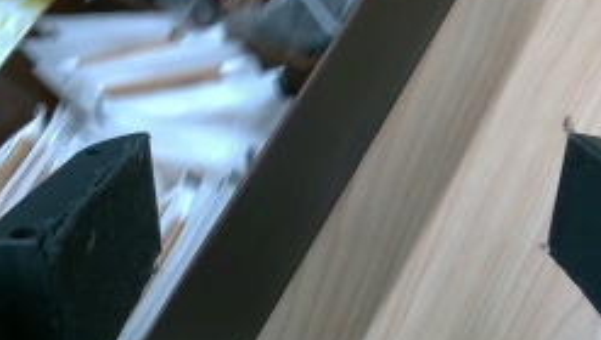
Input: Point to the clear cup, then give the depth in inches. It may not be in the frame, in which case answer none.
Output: none
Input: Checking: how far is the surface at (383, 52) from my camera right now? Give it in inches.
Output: 6.9 in
